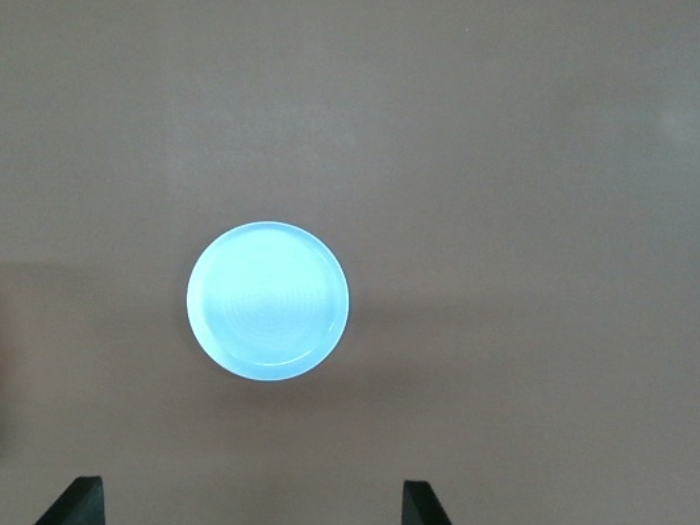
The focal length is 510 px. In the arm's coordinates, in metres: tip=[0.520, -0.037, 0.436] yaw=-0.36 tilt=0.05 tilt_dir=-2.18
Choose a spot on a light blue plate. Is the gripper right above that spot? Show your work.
Light blue plate: at (269, 298)
Going straight down, the gripper lands at: (282, 297)
Offset right in the picture ≈ -0.016 m
Offset up in the picture ≈ -0.001 m
Picture right, in the arm's axes = (cos(yaw), sin(yaw)) = (cos(-0.36), sin(-0.36)) = (0.936, -0.352)
Picture up, in the arm's axes = (-sin(yaw), cos(yaw)) = (0.352, 0.936)
Move = offset right · picture right + offset up · picture up = -0.016 · (0.936, -0.352) + (-0.001) · (0.352, 0.936) = (-0.015, 0.005) m
Target = tip + move = (0.520, -0.037) + (-0.015, 0.005) = (0.505, -0.032) m
Length of the move = √((-0.015)² + 0.005²) = 0.016 m
Lined up (within 0.02 m)? 0.016 < 0.02, so yes
